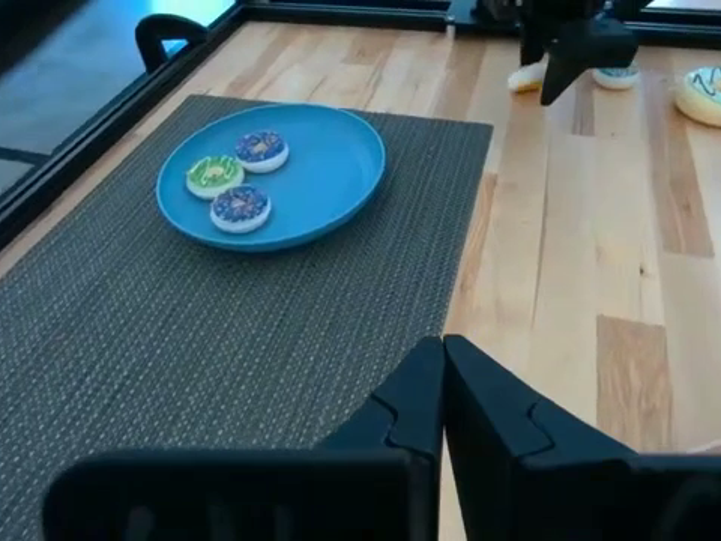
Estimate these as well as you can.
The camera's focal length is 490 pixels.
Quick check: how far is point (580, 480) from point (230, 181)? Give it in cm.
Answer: Around 43.4 cm.
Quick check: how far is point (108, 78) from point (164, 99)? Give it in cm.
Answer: Around 221.9 cm.
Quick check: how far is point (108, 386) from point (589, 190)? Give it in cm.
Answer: Around 40.8 cm.
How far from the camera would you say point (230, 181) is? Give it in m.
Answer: Around 0.442 m.
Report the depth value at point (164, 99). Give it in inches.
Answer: Around 23.3 in.
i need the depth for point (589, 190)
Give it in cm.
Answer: Around 41.9 cm.
